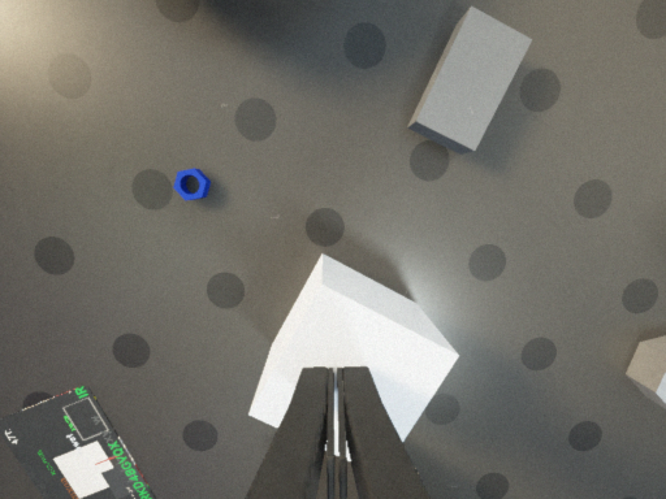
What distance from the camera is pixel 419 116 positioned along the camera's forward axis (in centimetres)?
13.9

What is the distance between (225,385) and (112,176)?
115 mm

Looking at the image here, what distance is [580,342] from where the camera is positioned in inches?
6.92

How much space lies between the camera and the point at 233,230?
16.1 centimetres

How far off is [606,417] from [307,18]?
0.251 meters

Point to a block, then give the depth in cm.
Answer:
(355,341), 11.5 cm

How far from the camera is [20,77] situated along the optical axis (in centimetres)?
14.7

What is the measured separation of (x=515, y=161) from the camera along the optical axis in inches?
6.25

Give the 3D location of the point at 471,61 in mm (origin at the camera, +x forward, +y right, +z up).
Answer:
(136, 56, 75)

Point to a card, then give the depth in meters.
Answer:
[73, 450], 0.178 meters

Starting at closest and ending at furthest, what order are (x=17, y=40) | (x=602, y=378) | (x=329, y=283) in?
(x=329, y=283), (x=17, y=40), (x=602, y=378)

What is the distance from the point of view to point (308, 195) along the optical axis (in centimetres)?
15.9

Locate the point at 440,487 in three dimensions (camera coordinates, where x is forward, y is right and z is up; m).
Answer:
(0.189, 0.060, -0.133)

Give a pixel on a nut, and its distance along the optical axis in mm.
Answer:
[182,187], 152 mm

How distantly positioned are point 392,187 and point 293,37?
7.8cm

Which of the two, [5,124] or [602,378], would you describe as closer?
[5,124]

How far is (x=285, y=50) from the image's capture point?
0.485 ft

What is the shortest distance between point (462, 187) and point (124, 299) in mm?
171

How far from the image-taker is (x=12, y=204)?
157mm

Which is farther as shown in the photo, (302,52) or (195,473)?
(195,473)
